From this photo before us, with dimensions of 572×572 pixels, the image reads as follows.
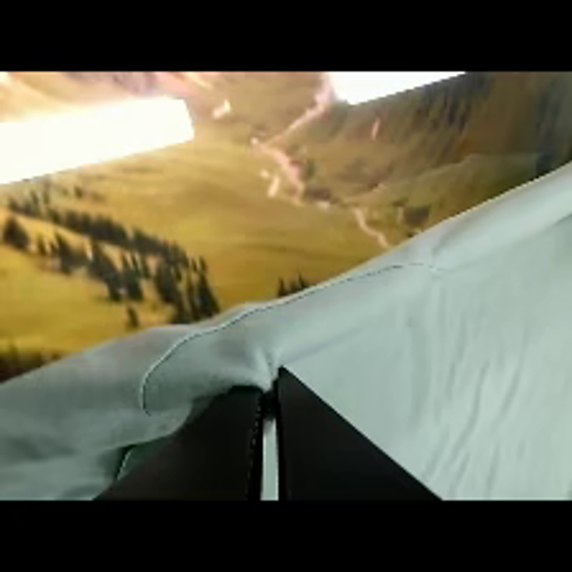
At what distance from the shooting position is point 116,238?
0.343m

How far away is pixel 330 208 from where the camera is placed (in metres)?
0.435

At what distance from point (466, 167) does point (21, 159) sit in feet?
1.205

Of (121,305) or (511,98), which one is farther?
(511,98)

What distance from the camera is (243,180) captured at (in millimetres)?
387

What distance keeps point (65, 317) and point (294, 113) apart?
19.9 centimetres

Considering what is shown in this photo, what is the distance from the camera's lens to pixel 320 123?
421mm

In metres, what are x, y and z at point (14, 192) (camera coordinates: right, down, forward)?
(-0.128, -0.052, 0.311)

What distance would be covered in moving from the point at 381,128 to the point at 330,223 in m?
0.087

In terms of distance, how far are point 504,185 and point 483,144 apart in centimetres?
4.7

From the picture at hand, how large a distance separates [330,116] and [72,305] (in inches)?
8.60

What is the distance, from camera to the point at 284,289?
16.42 inches

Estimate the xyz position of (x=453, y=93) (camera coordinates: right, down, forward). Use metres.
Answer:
(0.153, -0.167, 0.504)

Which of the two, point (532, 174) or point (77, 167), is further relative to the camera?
point (532, 174)

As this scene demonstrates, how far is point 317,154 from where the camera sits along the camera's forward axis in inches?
16.64

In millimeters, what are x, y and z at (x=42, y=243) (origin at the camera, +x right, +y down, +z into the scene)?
(-118, -27, 322)

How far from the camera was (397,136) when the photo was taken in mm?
469

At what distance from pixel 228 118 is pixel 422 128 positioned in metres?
0.185

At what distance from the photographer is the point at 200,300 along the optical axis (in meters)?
0.380

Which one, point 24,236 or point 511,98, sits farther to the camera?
point 511,98

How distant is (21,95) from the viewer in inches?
12.03
